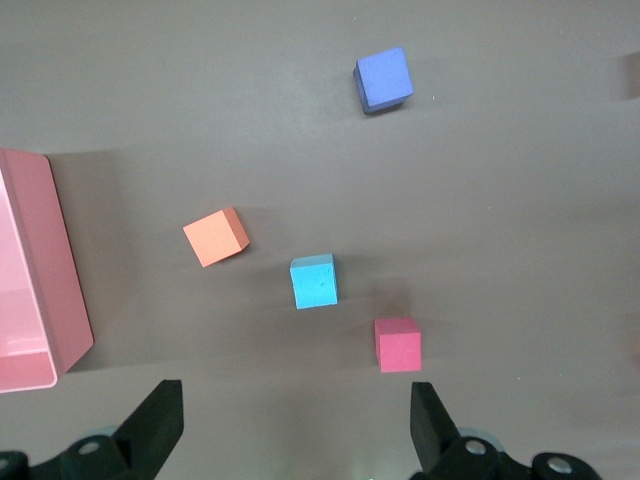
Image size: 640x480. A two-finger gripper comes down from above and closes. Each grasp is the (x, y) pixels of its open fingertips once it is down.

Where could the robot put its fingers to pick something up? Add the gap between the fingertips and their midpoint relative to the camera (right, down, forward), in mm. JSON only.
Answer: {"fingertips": [[370, 345], [423, 341]], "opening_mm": 79, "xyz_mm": [111, 149, 582]}

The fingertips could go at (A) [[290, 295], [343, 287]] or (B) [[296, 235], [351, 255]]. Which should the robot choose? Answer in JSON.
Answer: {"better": "A", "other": "slips"}

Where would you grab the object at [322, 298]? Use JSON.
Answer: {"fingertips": [[288, 283], [341, 276]]}

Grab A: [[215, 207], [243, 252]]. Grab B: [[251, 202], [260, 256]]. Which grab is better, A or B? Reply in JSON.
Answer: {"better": "A", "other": "misses"}

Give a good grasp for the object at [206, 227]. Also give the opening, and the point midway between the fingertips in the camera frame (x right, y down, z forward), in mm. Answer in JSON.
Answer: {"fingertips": [[204, 212], [231, 257]], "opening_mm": 74, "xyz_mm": [-149, -13, 548]}

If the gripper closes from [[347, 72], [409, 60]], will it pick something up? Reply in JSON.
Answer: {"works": true}

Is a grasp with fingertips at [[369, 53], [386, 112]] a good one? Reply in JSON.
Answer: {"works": true}

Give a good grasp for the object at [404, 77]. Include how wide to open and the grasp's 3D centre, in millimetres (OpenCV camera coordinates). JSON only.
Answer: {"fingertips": [[350, 93], [413, 73]], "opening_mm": 87, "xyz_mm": [78, -213, 511]}

